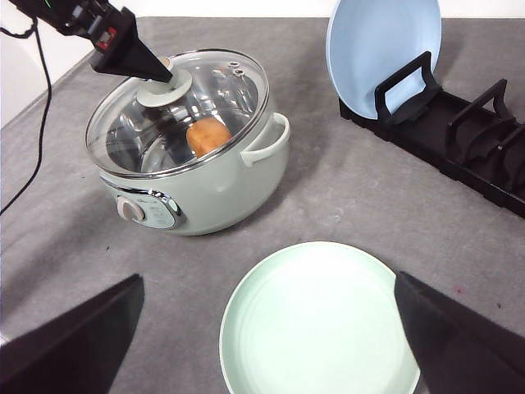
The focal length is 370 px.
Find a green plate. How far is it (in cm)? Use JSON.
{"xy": [319, 324], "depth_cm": 38.7}
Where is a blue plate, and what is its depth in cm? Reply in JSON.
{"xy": [382, 45], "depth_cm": 52.6}
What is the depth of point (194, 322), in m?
0.428
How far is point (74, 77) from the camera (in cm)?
88.5
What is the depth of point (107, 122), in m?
0.495
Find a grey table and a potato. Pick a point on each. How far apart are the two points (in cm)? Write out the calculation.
Grey table: at (344, 197), depth ≈ 49.0 cm
Potato: at (208, 135), depth ≈ 47.6 cm
Gap in the image plane ≈ 19.5 cm
Depth gap = 49.0 − 47.6 = 1.4 cm
Distance = √(gap in the image plane² + depth gap²) = √(19.5² + 1.4²) = 19.6 cm
